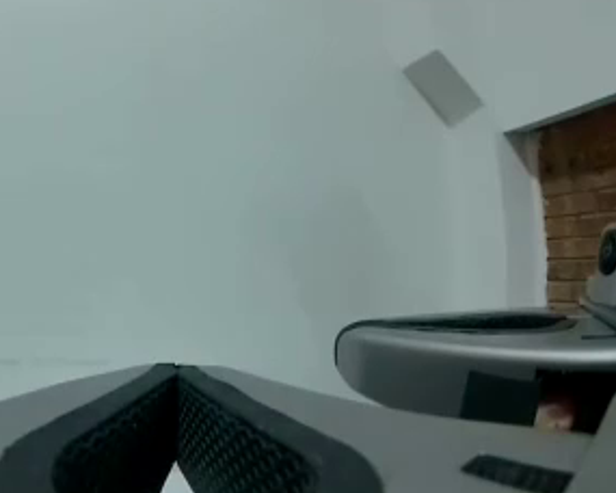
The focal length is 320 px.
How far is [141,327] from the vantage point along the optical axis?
24.02 inches

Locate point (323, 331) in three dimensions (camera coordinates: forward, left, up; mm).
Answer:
(810, -40, -202)

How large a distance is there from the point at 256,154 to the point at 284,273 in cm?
27.9

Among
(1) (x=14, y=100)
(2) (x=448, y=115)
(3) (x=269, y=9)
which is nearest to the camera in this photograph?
(1) (x=14, y=100)

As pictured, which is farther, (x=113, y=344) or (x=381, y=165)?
(x=381, y=165)

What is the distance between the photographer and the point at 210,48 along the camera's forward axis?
679 mm

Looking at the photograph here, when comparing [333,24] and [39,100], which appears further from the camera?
[333,24]

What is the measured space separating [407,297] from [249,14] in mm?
851

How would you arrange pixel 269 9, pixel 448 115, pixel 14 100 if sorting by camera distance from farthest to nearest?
pixel 448 115 → pixel 269 9 → pixel 14 100

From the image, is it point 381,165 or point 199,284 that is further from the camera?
point 381,165

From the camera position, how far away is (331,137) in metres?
0.826

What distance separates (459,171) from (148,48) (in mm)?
954

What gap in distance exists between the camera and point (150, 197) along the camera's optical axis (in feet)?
2.021

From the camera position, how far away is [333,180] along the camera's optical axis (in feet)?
2.710

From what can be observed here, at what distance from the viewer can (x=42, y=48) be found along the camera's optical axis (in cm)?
48.2

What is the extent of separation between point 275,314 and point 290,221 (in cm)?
21.4

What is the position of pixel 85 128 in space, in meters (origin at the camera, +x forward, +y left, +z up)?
(0.543, 0.452, 0.251)

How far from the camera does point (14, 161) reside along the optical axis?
1.535ft

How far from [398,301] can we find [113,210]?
74.7cm

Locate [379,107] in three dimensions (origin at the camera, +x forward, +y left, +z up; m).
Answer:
(0.904, -0.213, 0.374)

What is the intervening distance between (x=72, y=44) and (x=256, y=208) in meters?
0.585

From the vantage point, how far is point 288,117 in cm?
77.1

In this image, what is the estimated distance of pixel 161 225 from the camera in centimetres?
62.8
